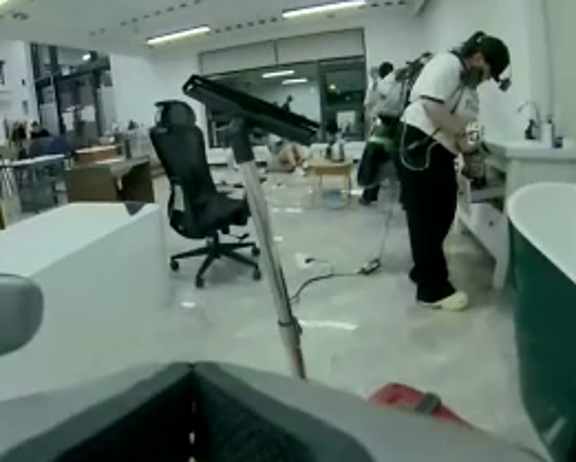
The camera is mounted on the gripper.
camera to the spot at pixel (168,359) longer than camera to the wand at pixel (276,277)? Yes or no? -> Yes.
Need depth of the spot at pixel (303,91) from the camera. I need it in metres. Roughly is fine. -> 4.8 metres.
The spot at pixel (486,242) — depth? I need it in metres. Roughly is fine. -> 2.1 metres.
I want to know how far the wand at pixel (276,277) is from the spot at pixel (327,261). I need it in metres. Roughly is fine. -> 1.7 metres.
Of the spot at pixel (137,102) and the spot at pixel (336,303), which sits deeper in the scene? -> The spot at pixel (137,102).
